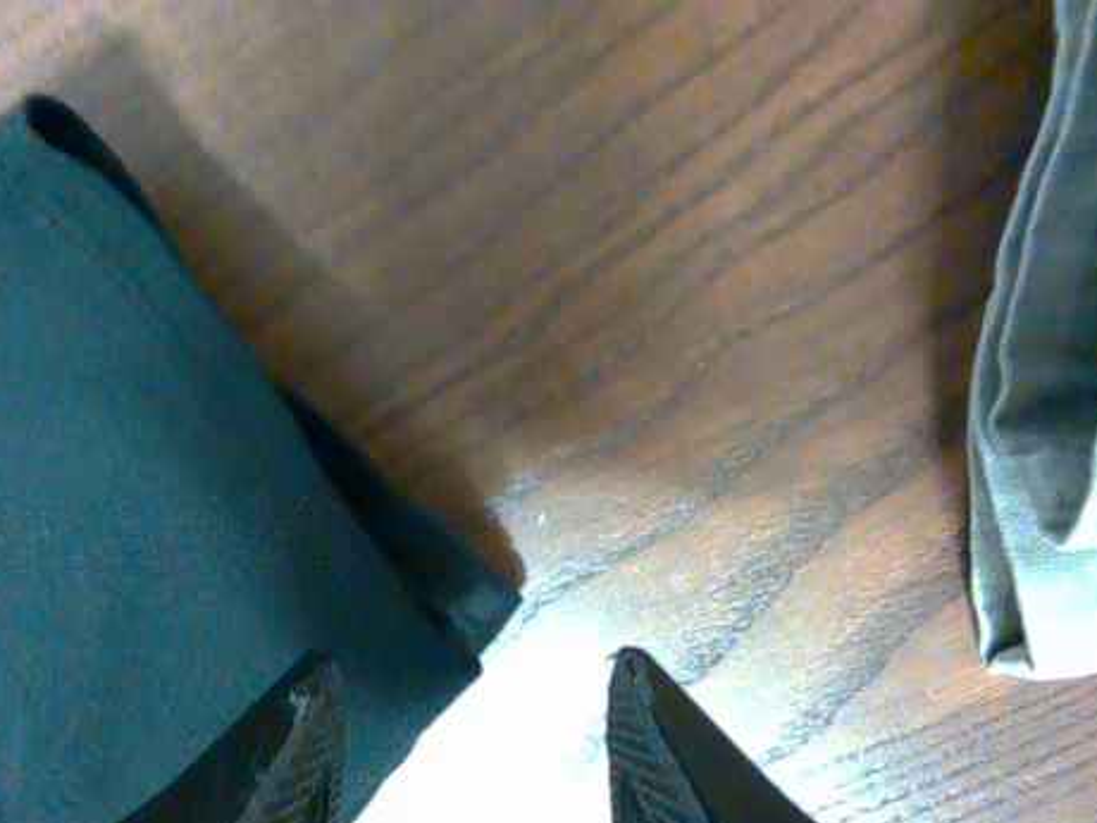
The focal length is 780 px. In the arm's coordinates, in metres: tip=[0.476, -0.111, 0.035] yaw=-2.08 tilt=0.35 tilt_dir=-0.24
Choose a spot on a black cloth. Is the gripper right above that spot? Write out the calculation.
Black cloth: pixel (51, 545)
Going straight down, the gripper lands at: (500, 601)
Offset right in the picture: about -0.085 m
Offset up in the picture: about 0.008 m
Picture right, in the arm's axes = (cos(yaw), sin(yaw)) = (cos(-2.08), sin(-2.08)) = (-0.487, -0.873)
Picture up, in the arm's axes = (-sin(yaw), cos(yaw)) = (0.873, -0.487)
Move = offset right * picture right + offset up * picture up = -0.085 * (-0.487, -0.873) + 0.008 * (0.873, -0.487) = (0.048, 0.070) m
New position = tip + move = (0.476, -0.111) + (0.048, 0.070) = (0.524, -0.041) m
Length of the move = sqrt(0.048^2 + 0.070^2) = 0.085 m
Lined up (within 0.02 m)? 0.085 >= 0.02, so no
